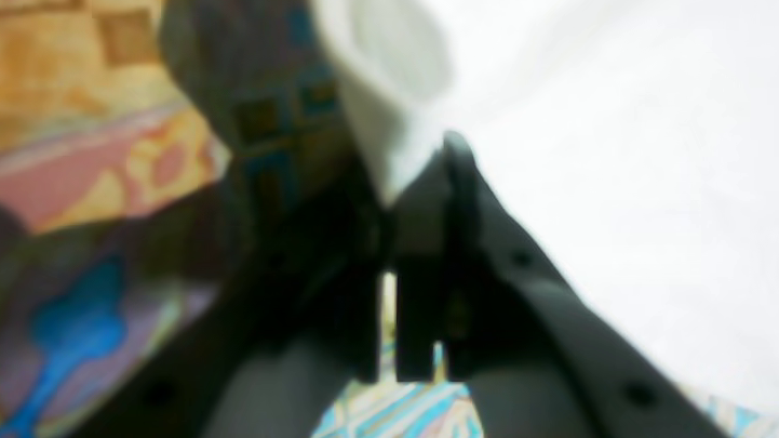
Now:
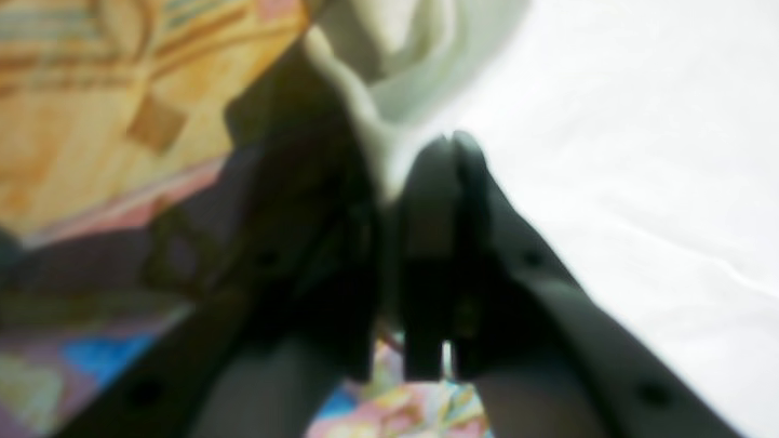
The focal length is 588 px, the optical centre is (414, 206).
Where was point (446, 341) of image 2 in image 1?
on the gripper
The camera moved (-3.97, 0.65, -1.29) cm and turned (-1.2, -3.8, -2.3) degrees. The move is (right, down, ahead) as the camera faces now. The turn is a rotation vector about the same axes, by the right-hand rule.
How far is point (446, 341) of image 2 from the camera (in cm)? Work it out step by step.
Same point in image 1: it moves with the camera, so can't triangulate
Estimated depth: about 9.9 cm
